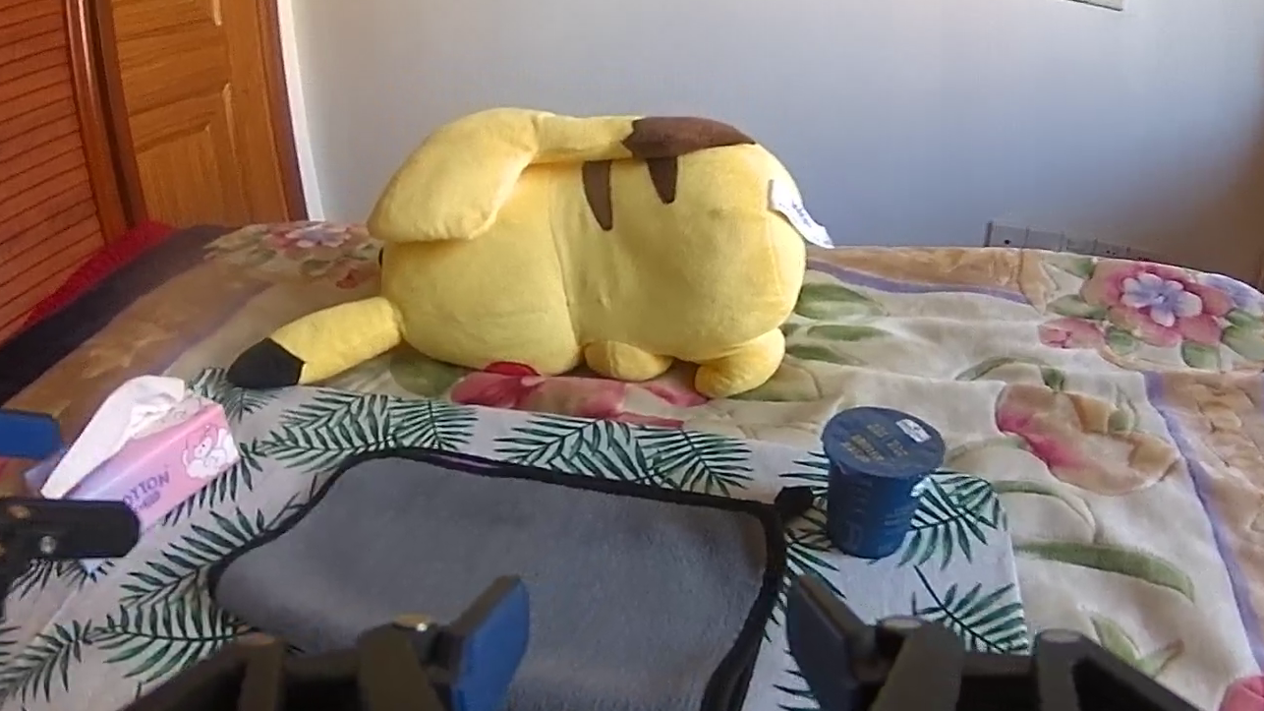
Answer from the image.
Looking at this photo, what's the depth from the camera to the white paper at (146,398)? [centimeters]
41.9 centimeters
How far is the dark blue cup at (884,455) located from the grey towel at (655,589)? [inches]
5.5 inches
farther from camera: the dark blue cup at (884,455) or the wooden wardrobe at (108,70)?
the wooden wardrobe
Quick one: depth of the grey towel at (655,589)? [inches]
14.6 inches
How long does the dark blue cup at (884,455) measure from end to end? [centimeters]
8.4 centimeters
